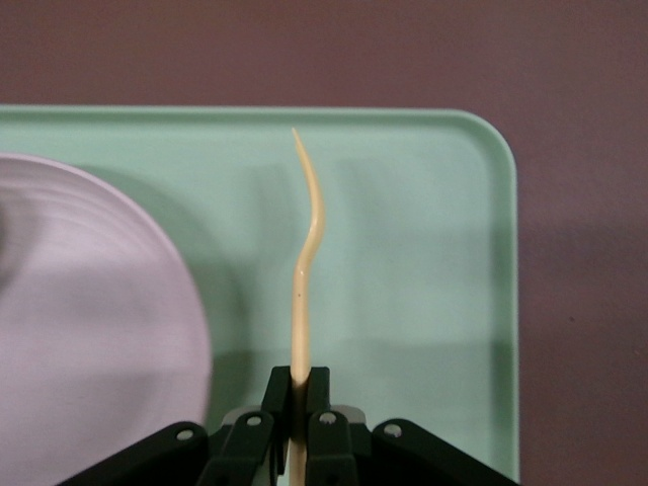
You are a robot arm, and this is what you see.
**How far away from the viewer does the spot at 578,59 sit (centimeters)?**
21.9 cm

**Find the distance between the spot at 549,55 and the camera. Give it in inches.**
8.6 in

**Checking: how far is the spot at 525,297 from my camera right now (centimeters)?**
21.5 cm

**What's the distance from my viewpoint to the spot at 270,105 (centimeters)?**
21.2 cm

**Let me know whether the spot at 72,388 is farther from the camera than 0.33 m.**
No

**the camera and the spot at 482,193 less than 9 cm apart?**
No

